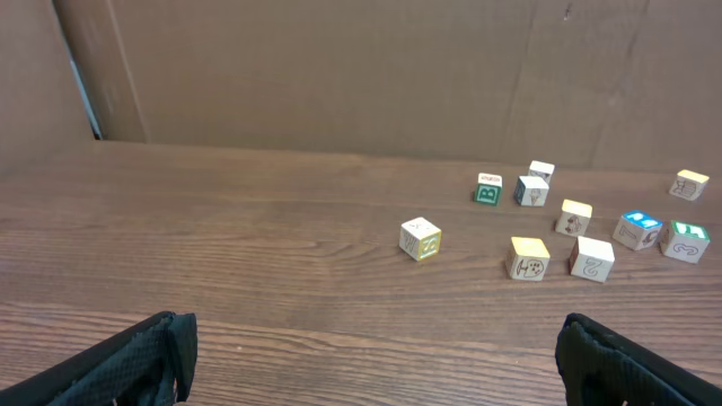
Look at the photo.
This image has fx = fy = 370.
**Question:** Which one is less far from the gripper tips: the X-printed cube seen at x=637, y=229 or the white cube seen at x=420, y=241?
A) the X-printed cube
B) the white cube
**Answer:** B

**Question:** Along the line the hand is pointing, how far ahead of the fingertips does the animal-drawing cube seen at x=527, y=257 lie?
A) 8.6 inches
B) 1.3 inches
C) 2.5 inches
D) 4.6 inches
**Answer:** A

**Question:** The animal-drawing cube seen at x=527, y=257, relative to the gripper: left side or right side?
A) left
B) right
**Answer:** B

